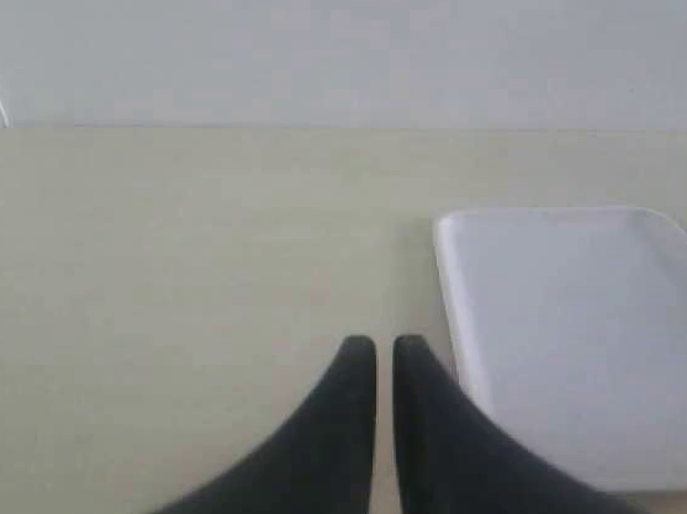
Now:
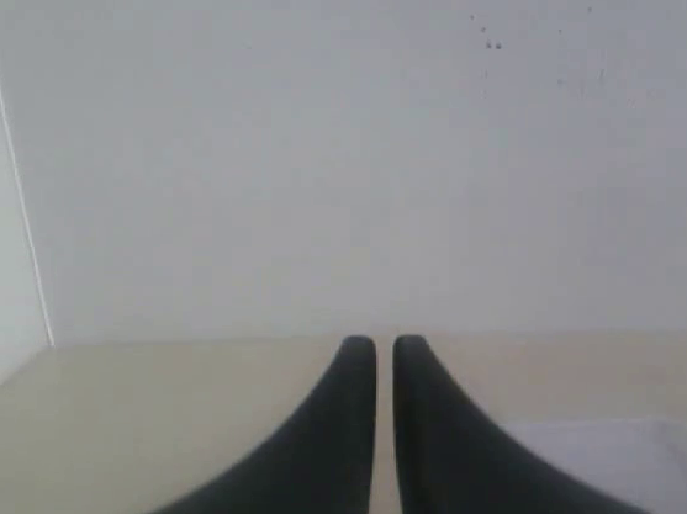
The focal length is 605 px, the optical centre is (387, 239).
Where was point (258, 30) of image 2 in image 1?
out of view
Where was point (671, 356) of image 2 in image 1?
[656, 153]
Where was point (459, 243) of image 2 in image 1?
[447, 25]
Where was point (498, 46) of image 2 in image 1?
out of view
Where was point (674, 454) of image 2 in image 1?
[648, 240]
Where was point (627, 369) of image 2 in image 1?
[610, 163]
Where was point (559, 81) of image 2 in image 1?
out of view
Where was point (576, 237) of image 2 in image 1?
[576, 21]
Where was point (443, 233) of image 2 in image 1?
[430, 12]
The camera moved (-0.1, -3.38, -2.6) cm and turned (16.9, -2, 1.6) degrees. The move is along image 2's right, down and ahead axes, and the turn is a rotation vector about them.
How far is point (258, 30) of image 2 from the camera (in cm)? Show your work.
In image 1: out of view, so can't triangulate
Depth ≈ 60.8 cm
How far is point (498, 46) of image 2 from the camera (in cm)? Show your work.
In image 1: out of view, so can't triangulate
Depth ≈ 60.6 cm
